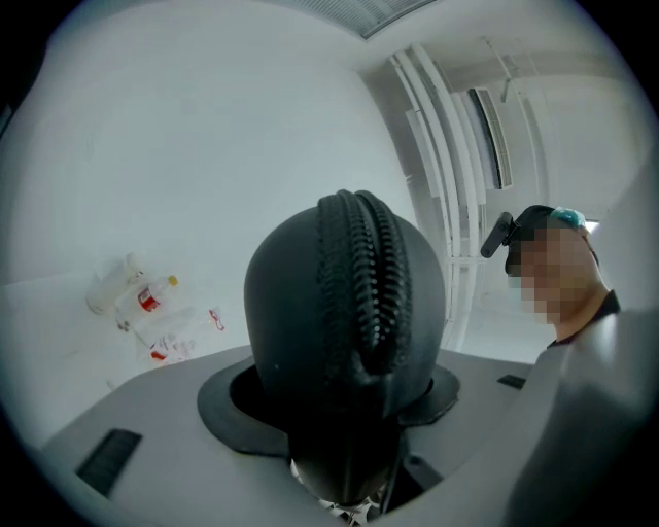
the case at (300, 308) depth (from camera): 55 mm
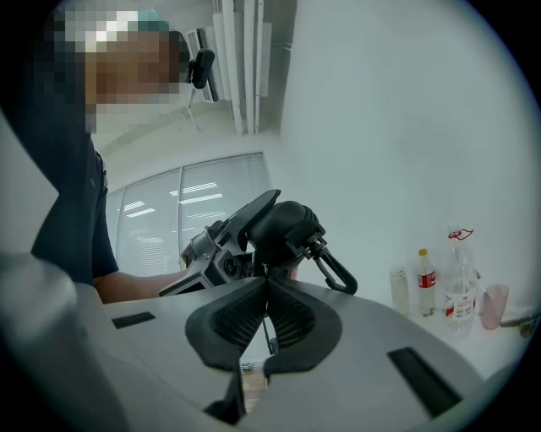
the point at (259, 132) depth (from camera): 1734 mm
